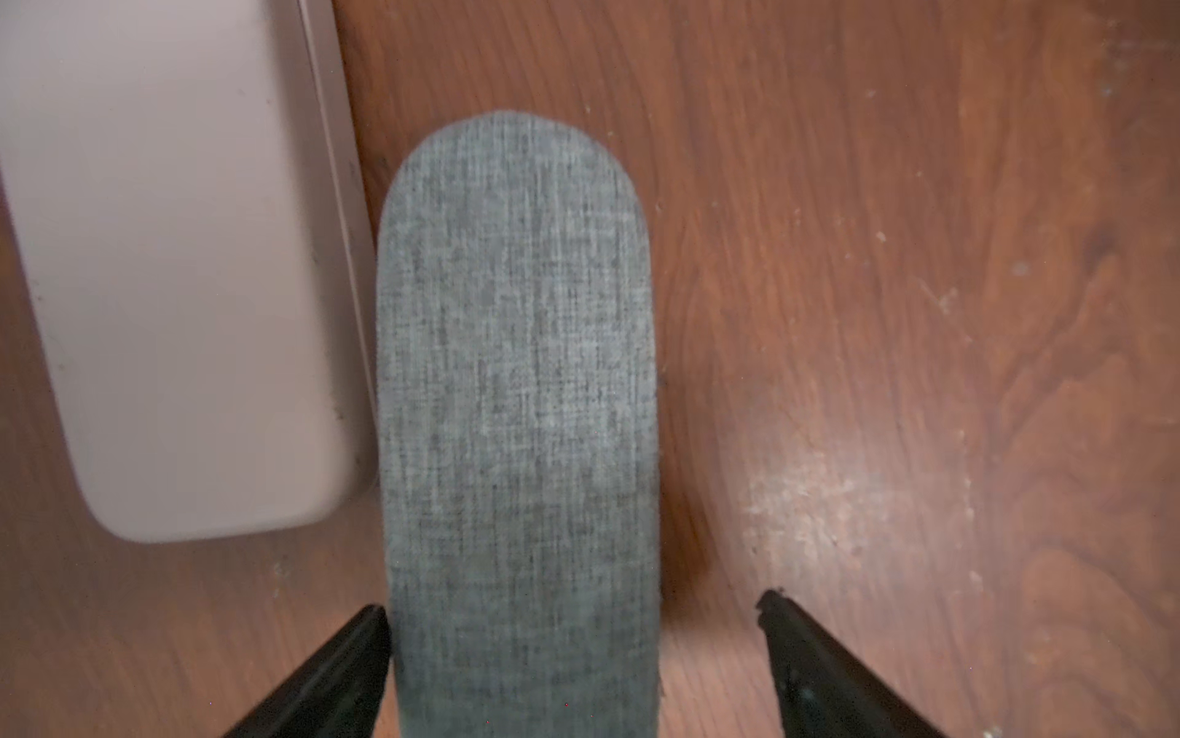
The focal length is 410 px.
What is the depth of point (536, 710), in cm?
8.3
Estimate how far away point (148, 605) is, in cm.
13.2
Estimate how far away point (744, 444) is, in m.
0.112
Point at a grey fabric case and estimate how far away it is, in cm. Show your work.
Location: (517, 383)
Endpoints: (377, 428), (657, 423)
Size in pixels = sqrt((657 - 377)^2 + (428 - 423)^2) = 280 px
Actual size ≈ 5.8 cm
Depth = focal length * actual size / size in pixels = 410 * 5.8 / 280 = 8.5 cm
